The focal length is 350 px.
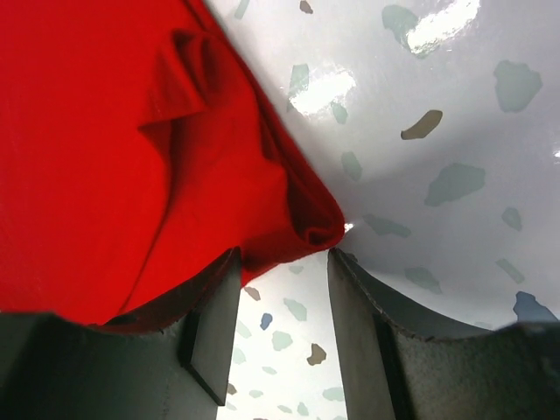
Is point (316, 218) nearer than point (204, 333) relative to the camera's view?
No

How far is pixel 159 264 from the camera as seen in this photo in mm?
211

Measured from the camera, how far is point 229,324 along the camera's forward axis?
11.9cm

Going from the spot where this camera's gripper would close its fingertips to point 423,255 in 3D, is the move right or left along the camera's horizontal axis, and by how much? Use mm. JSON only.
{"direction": "right", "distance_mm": 53}

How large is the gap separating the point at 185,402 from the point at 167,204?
122 millimetres

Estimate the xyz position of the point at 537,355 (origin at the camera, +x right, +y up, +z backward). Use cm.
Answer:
(2.3, -1.3, -3.1)

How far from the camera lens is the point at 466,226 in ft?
0.38

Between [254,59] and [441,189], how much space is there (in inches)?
3.25

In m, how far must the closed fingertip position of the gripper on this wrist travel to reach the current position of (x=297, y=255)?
0.006

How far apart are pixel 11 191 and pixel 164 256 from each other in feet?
0.64

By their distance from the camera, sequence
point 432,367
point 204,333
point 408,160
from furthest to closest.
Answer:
point 408,160 > point 204,333 > point 432,367

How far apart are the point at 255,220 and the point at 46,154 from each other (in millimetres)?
182

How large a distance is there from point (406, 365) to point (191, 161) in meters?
0.13

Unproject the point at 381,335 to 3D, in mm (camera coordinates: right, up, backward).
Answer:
(19, -24, -69)

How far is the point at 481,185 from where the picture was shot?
10.8 cm

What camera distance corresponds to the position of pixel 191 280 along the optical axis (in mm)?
105

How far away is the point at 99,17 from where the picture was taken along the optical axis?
0.511 feet

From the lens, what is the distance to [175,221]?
0.604 feet

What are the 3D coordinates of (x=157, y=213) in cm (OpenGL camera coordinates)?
(-6.9, 0.1, -18.5)

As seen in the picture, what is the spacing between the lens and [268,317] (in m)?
0.20

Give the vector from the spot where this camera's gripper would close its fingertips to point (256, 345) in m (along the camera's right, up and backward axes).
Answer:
(-0.018, -0.063, -0.066)

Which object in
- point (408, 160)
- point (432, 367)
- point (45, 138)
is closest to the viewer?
point (432, 367)

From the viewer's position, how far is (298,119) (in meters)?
0.13

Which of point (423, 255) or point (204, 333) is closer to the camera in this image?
point (204, 333)

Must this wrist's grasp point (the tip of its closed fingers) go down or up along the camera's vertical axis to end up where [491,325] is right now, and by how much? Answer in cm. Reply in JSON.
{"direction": "down", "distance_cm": 2.3}

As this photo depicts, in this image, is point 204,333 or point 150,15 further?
point 150,15

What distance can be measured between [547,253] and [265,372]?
17.6 cm
